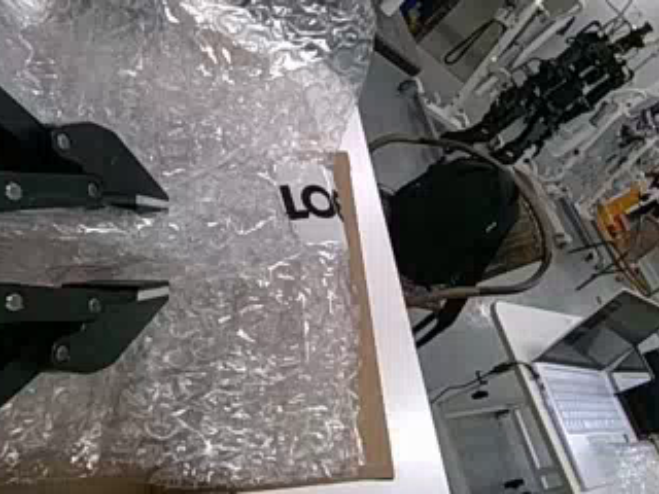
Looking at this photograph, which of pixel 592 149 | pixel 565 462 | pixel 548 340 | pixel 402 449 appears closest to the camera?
pixel 402 449

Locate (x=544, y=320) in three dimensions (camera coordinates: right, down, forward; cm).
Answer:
(53.3, 18.1, 108.3)

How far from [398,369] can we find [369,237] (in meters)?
0.17

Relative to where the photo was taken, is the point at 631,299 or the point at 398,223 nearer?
the point at 631,299

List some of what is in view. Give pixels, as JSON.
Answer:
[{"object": "white label", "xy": [320, 215]}]

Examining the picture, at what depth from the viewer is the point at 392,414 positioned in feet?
1.43

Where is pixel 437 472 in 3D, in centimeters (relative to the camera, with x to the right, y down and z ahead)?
(10.6, 22.0, 43.1)

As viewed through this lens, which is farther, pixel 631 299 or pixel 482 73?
pixel 482 73

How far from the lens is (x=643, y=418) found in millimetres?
1116

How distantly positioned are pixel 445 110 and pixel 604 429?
2.73 meters

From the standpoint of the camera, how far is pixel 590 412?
936 millimetres

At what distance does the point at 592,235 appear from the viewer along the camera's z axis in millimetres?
4702

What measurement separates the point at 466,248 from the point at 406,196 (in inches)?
10.06

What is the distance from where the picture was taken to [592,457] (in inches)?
33.28

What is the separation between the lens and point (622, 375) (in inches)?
43.55

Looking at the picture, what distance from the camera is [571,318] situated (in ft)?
3.93

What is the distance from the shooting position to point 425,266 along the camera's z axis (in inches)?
49.68

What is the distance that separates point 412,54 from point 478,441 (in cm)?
151.4
